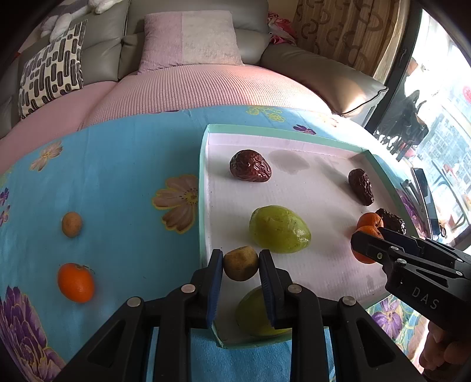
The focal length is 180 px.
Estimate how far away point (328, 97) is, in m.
0.483
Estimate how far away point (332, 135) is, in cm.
32.1
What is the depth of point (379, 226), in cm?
15.9
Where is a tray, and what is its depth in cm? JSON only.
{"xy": [311, 167], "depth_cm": 23.7}
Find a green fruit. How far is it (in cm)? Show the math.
Location: (275, 227)
Edges: (272, 251), (287, 209)
Apparent size = √((287 − 272)² + (251 − 209)²) = 45 px
True size ≈ 3.5 cm
Distance from the camera = focal length × true size ÷ apparent size = 180 × 3.5 ÷ 45 = 14.0 cm
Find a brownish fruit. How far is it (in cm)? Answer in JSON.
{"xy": [247, 164], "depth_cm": 17.5}
